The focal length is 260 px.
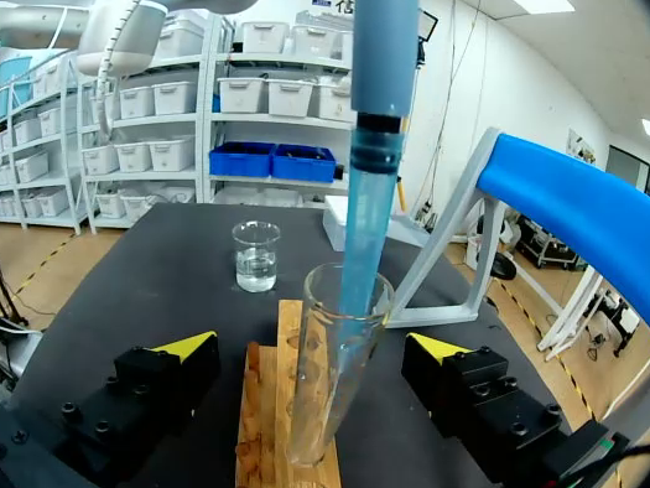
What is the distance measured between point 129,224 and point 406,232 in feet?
6.998

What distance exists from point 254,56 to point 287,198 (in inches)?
43.53

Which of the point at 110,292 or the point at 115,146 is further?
the point at 115,146

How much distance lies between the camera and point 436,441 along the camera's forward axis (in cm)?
18.5

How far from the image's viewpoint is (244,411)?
0.600 feet

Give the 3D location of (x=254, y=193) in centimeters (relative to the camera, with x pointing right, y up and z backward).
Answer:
(-56.3, 40.3, -201.7)

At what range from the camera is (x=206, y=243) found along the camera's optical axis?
0.451m

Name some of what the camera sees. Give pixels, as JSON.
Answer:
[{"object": "clear glass test tube", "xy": [322, 388]}]

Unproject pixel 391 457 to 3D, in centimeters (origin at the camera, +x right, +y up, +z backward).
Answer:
(6.3, -19.2, -17.2)

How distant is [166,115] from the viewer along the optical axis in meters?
1.390

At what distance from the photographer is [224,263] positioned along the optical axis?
405 mm

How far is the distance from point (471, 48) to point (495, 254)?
6.843ft

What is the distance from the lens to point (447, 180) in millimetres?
2461

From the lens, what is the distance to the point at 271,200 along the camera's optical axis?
77.49 inches

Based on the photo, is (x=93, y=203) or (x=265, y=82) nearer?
(x=265, y=82)

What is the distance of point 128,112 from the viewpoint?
133.4 cm

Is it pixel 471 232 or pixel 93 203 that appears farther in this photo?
pixel 471 232

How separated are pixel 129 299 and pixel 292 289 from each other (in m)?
0.245
